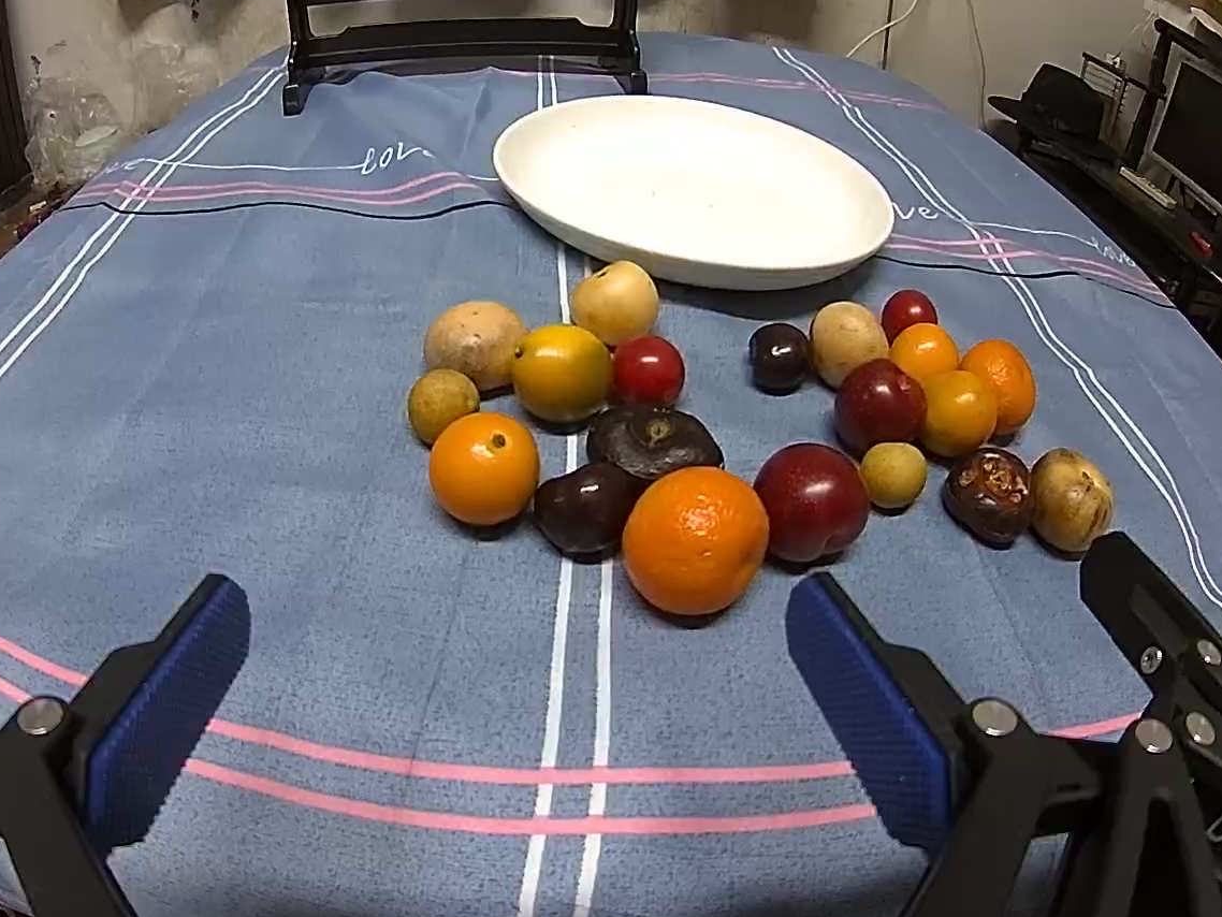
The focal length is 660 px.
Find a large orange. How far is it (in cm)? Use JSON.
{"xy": [697, 529], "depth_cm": 17.7}
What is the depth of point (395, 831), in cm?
13.7
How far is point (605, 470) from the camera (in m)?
0.214
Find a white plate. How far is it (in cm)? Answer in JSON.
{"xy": [709, 194], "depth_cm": 41.4}
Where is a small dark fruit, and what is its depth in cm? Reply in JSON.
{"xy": [989, 490], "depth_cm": 20.8}
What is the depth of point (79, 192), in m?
0.413
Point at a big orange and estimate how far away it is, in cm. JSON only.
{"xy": [995, 360], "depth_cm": 24.4}
